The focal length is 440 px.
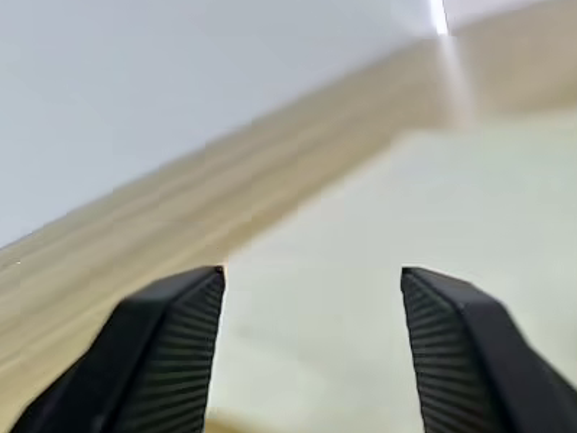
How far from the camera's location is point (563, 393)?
0.058m

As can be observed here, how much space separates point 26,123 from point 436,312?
1.956 ft

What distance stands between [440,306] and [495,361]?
0.016 meters

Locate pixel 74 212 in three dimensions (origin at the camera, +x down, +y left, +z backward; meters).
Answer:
(-0.005, 0.284, -0.594)

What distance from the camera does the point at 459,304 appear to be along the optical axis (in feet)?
0.236

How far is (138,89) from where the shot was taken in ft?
2.018

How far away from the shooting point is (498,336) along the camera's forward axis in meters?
0.066

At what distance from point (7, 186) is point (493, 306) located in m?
0.607

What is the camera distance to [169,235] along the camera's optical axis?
411mm

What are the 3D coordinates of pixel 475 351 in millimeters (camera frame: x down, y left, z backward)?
(20, -28, -64)

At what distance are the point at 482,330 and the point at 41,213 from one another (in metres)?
0.607

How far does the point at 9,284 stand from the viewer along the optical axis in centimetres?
46.3

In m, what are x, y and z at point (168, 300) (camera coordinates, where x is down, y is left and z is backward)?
(0.014, 0.020, -0.075)

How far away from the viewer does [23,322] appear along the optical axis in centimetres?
35.7

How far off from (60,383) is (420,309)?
0.064 meters

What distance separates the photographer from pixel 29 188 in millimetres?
559

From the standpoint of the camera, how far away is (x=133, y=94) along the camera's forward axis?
0.612 metres

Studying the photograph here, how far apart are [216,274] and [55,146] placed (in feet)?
1.834
